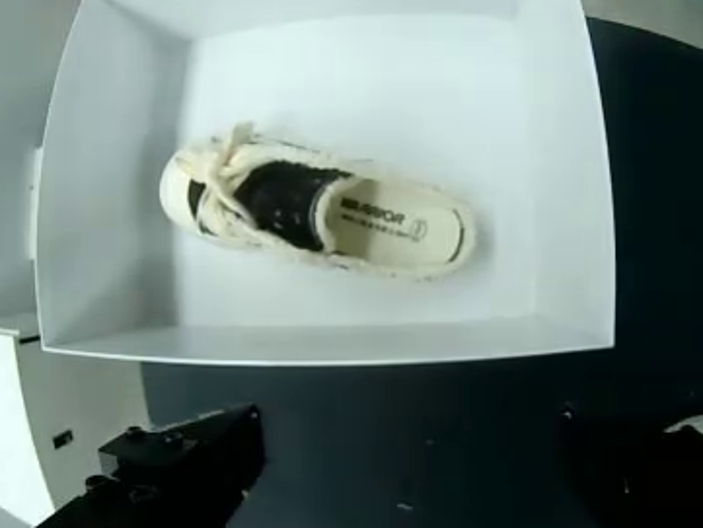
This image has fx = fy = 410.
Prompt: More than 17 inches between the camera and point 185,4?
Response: no

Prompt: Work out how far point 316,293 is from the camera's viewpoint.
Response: around 13.8 inches

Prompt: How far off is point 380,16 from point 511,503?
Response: around 19.2 inches

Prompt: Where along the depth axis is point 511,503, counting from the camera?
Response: around 12.9 inches

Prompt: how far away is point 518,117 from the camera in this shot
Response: around 12.9 inches

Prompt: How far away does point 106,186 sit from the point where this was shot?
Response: around 12.5 inches

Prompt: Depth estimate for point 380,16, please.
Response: around 13.6 inches

